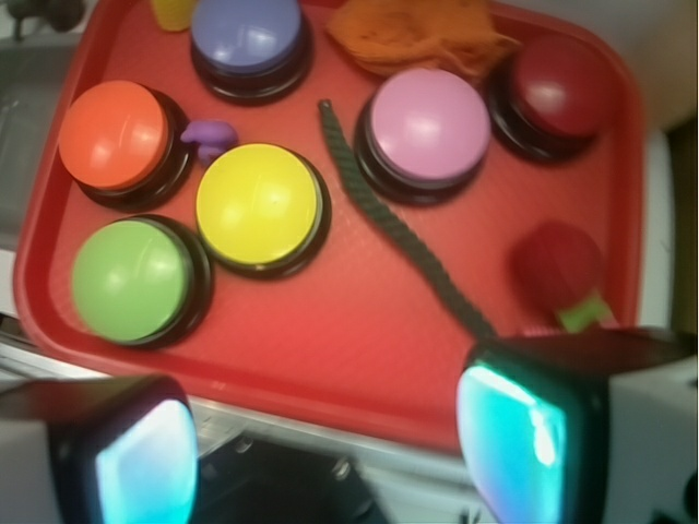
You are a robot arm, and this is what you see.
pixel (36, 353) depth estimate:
23.0 cm.
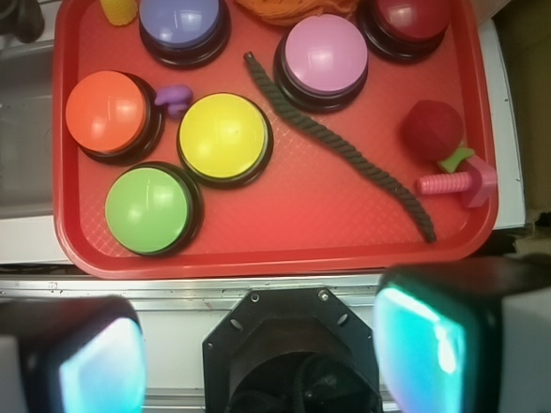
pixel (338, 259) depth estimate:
28.0 cm.
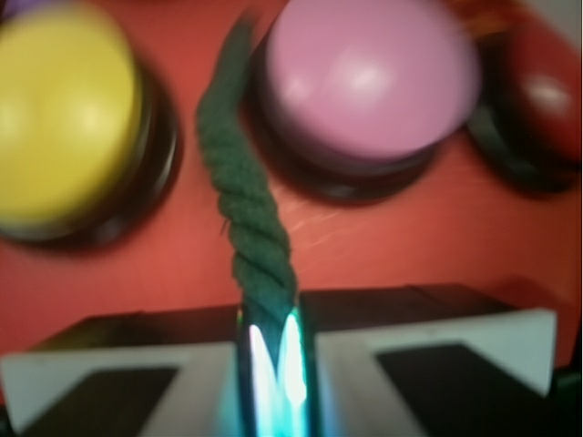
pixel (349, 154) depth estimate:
9.7 cm.
